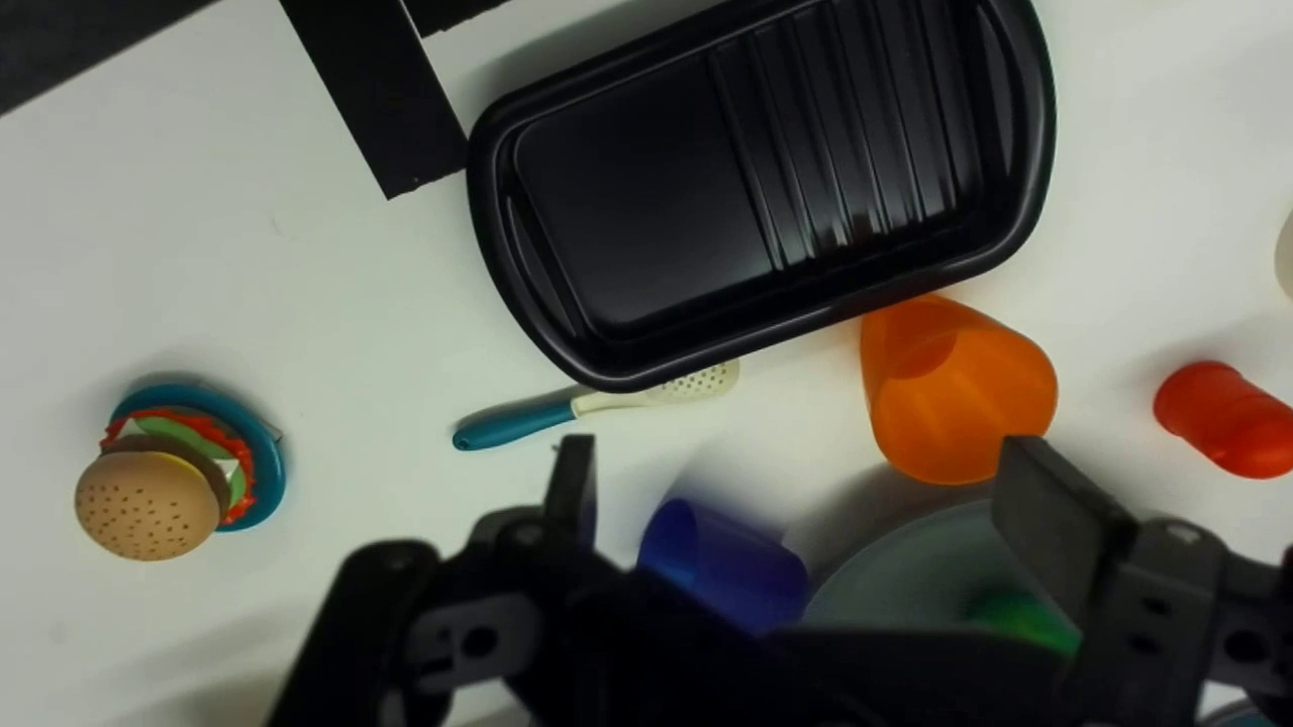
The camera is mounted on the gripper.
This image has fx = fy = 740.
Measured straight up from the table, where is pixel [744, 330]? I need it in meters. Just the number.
0.032
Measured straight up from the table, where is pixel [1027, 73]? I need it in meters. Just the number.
0.028
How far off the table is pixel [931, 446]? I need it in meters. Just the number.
0.060
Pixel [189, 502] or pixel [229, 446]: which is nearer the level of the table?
pixel [229, 446]
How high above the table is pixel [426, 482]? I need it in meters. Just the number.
0.000
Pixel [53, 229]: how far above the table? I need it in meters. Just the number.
0.000
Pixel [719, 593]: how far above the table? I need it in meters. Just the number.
0.068
